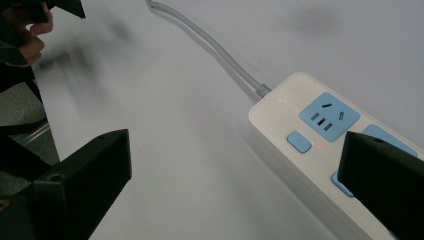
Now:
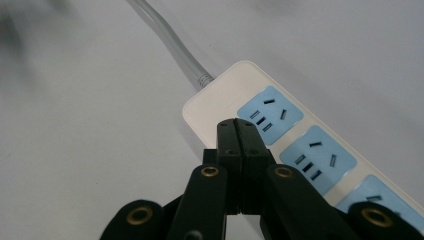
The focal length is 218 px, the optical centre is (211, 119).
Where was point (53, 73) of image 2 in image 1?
[120, 90]
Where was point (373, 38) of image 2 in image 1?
[414, 50]
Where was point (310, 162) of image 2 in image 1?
hidden
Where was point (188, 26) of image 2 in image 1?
[238, 47]
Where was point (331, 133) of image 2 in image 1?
[388, 130]
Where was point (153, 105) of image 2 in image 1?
[214, 114]
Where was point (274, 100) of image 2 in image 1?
[331, 104]
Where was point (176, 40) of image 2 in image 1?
[229, 59]
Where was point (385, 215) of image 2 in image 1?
on the gripper
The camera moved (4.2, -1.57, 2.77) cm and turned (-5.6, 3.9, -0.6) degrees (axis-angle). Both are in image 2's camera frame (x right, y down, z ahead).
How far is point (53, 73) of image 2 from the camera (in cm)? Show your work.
In image 1: (120, 90)
Lens distortion: small
Without the rotation = (120, 90) rotated by (5.6, -3.9, 0.6) degrees = (101, 66)
Parallax in x = 101 - 53 = 48 px
Pixels from centre = 101 - 211 = -110 px
Depth = (focal length * move right - pixels from centre * move ahead) / parallax = (218 * 4.2 - (-110) * 2.77) / 48 = (915.6 - (-304.7)) / 48 = 1220.3 / 48 = 25.4 cm
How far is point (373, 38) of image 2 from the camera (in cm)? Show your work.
In image 1: (414, 50)
Lens distortion: small
Without the rotation = (414, 50) rotated by (5.6, -3.9, 0.6) degrees = (395, 33)
Parallax in x = 395 - 373 = 22 px
Pixels from centre = 395 - 211 = 184 px
Depth = (focal length * move right - pixels from centre * move ahead) / parallax = (218 * 4.2 - 184 * 2.77) / 22 = (915.6 - 509.68) / 22 = 405.92 / 22 = 18.5 cm
